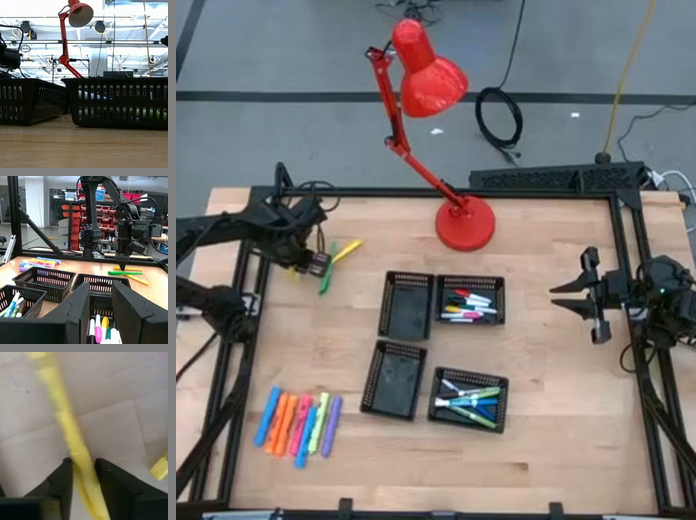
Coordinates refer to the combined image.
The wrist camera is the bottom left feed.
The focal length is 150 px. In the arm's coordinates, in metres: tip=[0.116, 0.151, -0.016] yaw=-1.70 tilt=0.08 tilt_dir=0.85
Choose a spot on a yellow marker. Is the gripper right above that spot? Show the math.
Yellow marker: pixel (69, 431)
Spot straight below the gripper: (84, 464)
Error right in the picture ≈ -0.010 m
Error up in the picture ≈ 0.027 m
Picture right, in the arm's axes = (cos(yaw), sin(yaw)) = (cos(-1.70), sin(-1.70)) = (-0.129, -0.992)
Picture up, in the arm's axes = (-sin(yaw), cos(yaw)) = (0.992, -0.129)
Move = error right · picture right + error up · picture up = -0.010 · (-0.129, -0.992) + 0.027 · (0.992, -0.129) = (0.028, 0.006) m
New position = tip + move = (0.116, 0.151) + (0.028, 0.006) = (0.144, 0.157) m
Length of the move = √(0.028² + 0.006²) = 0.029 m
Lined up (within 0.02 m)? 0.029 ≥ 0.02, so no
